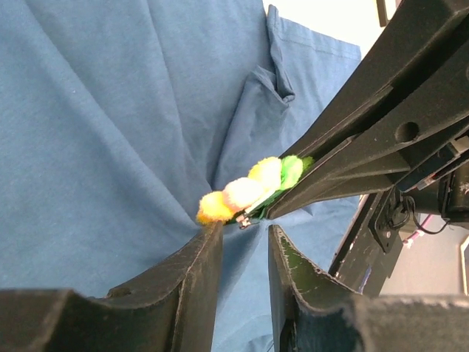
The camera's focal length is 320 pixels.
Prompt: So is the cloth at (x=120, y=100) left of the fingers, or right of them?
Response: Left, as far as I can tell.

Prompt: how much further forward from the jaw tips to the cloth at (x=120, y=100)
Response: Around 8.8 cm forward.

